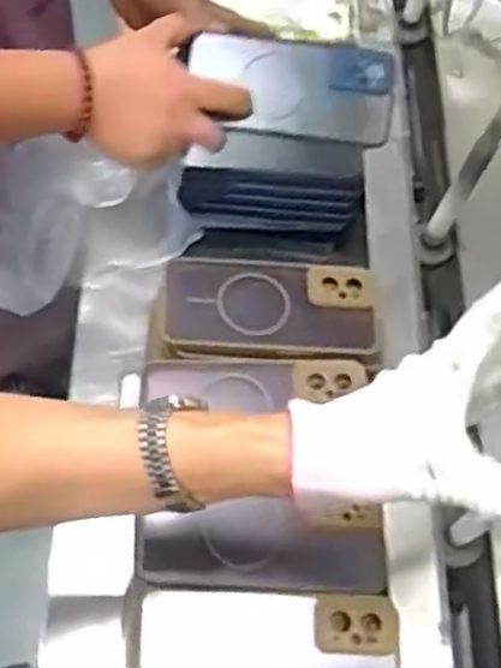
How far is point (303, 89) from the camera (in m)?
0.66
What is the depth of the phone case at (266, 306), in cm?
63.9
